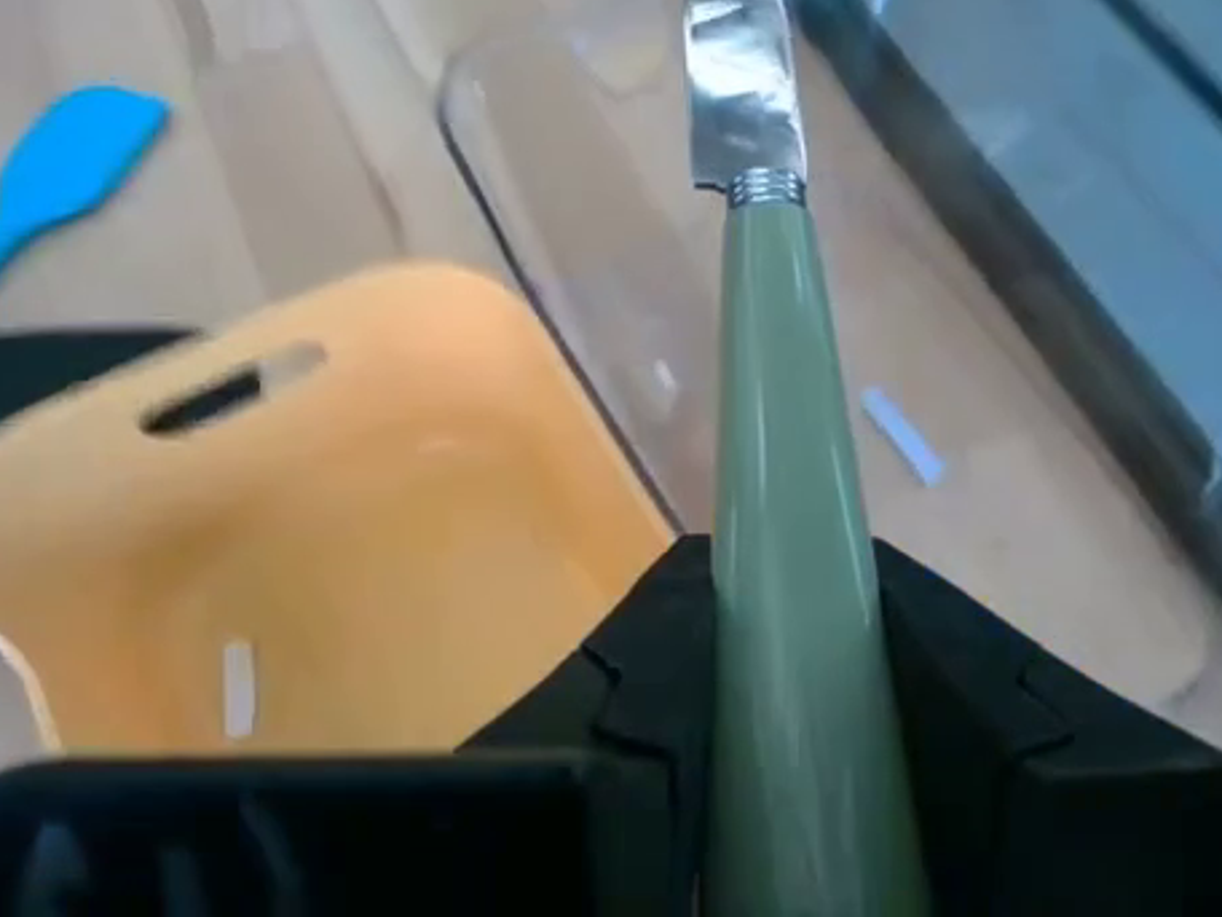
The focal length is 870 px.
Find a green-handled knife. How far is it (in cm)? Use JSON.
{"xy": [813, 835], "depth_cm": 7.0}
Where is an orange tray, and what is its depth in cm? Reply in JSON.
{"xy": [301, 577], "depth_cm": 25.9}
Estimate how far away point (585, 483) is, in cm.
24.6
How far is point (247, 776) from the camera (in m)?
0.035
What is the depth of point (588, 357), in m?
0.299
